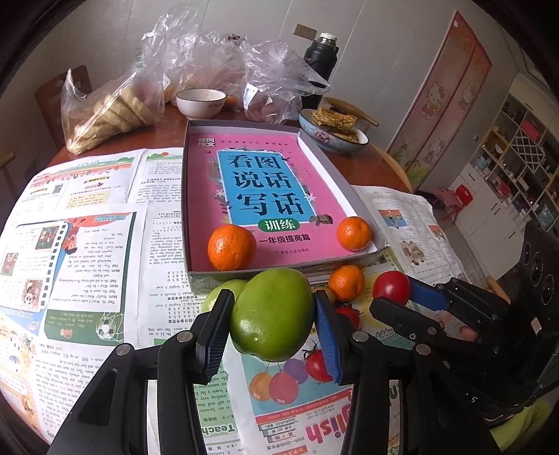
the green fruit at (273, 315) further than 0.06 metres from cam
True or false? -> true
how far the spot at pixel (244, 363) from the green fruit at (273, 315)
(Unit: m) -> 0.098 metres
Give me the depth of the spot at pixel (390, 259). (Unit: m) -> 0.285 metres
What is the direct line distance between the spot at pixel (256, 111) and the spot at pixel (332, 235)? (Unit: m) -> 0.355 metres
Which of the two, the spot at pixel (267, 410) or the spot at pixel (332, 235), is further from the camera? -> the spot at pixel (332, 235)
The spot at pixel (319, 232) and the spot at pixel (364, 375): which of them is farther from the lens? -> the spot at pixel (319, 232)
What's the 3D distance the spot at pixel (267, 410) to the spot at pixel (364, 375)? (Unit: m) -> 0.128 metres
Would you say the spot at pixel (256, 111) or the spot at pixel (244, 363) is farther from the camera? -> the spot at pixel (256, 111)
